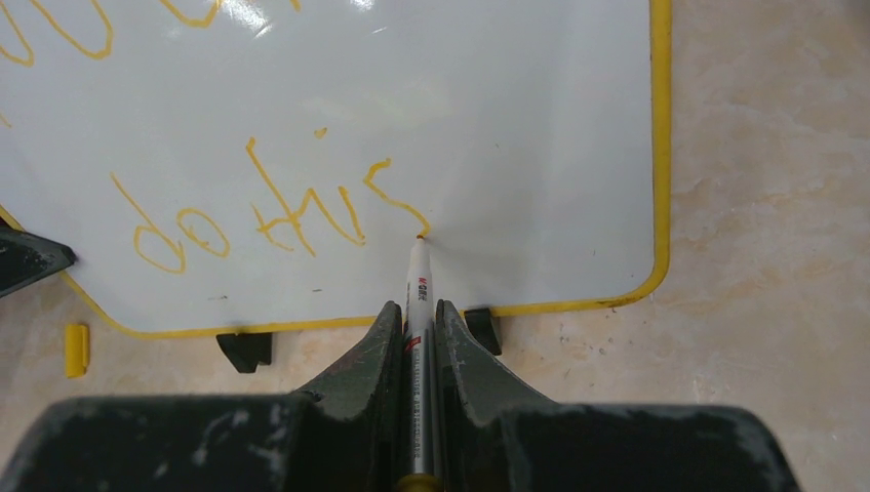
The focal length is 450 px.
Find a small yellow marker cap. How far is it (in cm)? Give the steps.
Position in the image: (77, 343)
Opposite edges: (76, 324), (76, 376)
Span in pixels = 376 − 324 = 52 px
Physical span ≈ 4.0 cm
Distance from the camera = focal length × physical span / span in pixels = 450 × 4.0 / 52 = 34.6 cm
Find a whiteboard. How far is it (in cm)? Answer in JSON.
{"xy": [245, 138], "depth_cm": 19.2}
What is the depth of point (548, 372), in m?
0.24
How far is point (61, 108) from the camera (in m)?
0.20
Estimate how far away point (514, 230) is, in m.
0.19
